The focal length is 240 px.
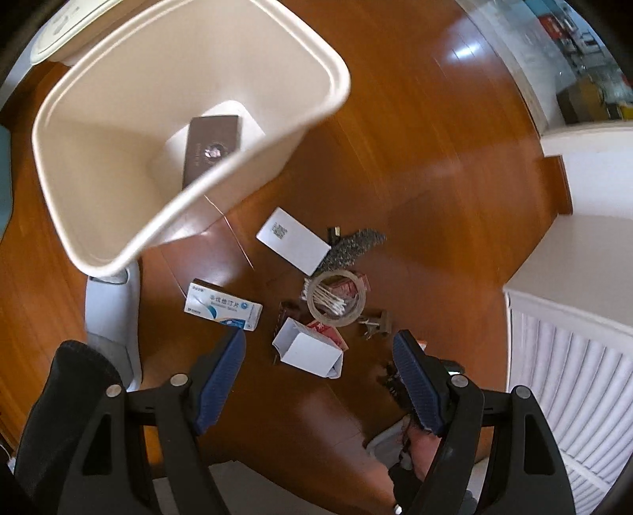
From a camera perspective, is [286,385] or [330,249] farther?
[286,385]

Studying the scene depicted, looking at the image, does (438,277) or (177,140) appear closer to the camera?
(177,140)

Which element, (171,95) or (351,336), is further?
(351,336)

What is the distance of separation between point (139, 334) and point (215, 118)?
397 mm

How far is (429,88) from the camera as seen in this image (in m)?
0.418

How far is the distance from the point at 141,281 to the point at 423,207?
21.66 inches

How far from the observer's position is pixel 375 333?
464mm

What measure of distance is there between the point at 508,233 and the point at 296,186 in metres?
0.607

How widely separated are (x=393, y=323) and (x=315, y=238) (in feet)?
0.836

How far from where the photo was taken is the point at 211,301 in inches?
14.30

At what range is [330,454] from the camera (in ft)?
1.648

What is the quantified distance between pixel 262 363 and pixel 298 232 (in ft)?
0.816

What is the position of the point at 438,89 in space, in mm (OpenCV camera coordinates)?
(300, -444, 424)

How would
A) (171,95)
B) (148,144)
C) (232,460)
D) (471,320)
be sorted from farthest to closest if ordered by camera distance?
(471,320), (232,460), (148,144), (171,95)

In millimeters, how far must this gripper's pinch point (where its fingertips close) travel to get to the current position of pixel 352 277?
262

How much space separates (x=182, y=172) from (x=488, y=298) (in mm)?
765

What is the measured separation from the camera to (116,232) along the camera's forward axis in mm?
158

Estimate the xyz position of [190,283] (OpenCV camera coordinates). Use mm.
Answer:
(-211, 24, 368)

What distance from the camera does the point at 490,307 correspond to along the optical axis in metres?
0.560

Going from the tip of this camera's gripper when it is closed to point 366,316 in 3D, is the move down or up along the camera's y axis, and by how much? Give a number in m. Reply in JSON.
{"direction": "down", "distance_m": 0.054}

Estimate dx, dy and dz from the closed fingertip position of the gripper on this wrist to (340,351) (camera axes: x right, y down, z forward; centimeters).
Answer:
(3.7, 9.4, 23.4)

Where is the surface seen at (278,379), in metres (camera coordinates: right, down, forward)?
(-0.074, 0.212, 0.432)

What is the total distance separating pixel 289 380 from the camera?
17.23 inches

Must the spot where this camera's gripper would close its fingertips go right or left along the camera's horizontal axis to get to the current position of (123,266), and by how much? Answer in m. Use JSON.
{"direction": "left", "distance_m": 0.124}

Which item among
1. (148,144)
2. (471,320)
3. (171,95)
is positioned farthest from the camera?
(471,320)

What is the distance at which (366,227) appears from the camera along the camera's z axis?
42.8 cm

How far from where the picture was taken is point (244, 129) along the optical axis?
33.8cm
